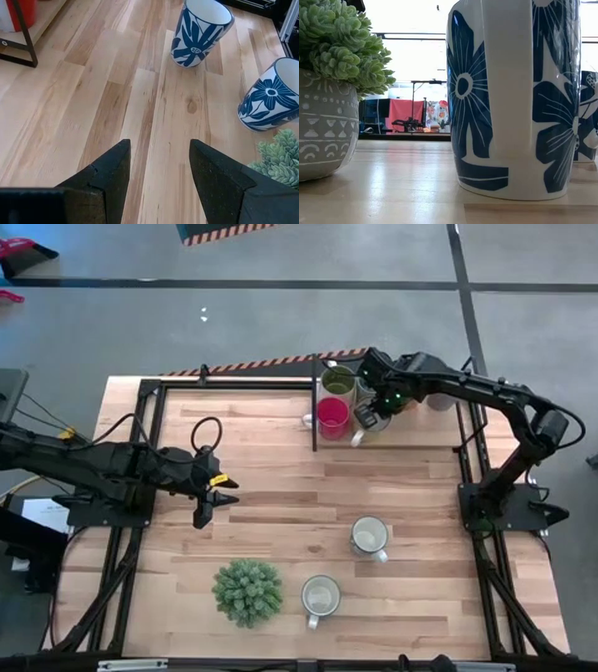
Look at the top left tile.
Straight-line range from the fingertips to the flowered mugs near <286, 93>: 9.7 inches.
